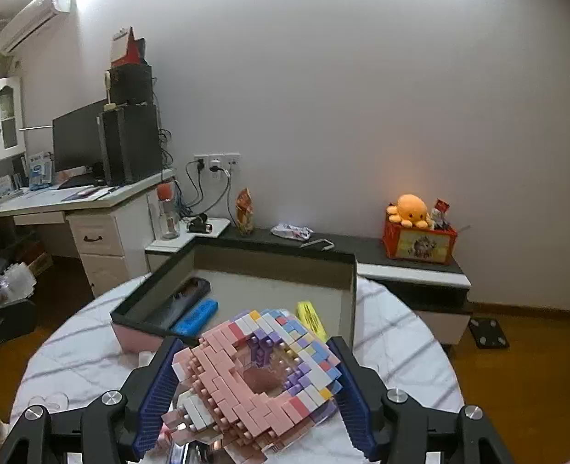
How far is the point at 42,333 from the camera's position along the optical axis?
3.637 feet

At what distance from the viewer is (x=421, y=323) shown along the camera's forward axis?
1.165 ft

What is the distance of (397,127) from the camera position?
117.2 cm

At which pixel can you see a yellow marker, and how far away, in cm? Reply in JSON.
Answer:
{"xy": [310, 316], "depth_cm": 34.8}

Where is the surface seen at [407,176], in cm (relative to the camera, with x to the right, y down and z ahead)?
(58.3, -27.4, 124.9)

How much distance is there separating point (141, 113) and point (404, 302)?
1.41 metres

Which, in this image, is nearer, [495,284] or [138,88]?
[138,88]

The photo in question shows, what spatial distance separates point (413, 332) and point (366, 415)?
12.69 inches

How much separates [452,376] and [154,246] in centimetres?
121.9

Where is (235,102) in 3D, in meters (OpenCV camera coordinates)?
(-0.214, -0.618, 1.234)

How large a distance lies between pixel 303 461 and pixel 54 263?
102.96 inches

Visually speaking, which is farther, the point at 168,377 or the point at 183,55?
the point at 183,55

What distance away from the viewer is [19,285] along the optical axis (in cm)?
10.0

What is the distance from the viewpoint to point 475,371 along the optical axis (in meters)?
1.00

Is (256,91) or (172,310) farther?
(256,91)

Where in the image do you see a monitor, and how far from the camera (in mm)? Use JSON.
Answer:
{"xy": [78, 144], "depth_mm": 1236}

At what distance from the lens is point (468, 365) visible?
1.04 metres

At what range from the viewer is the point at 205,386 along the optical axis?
0.07m

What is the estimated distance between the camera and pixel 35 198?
1166mm
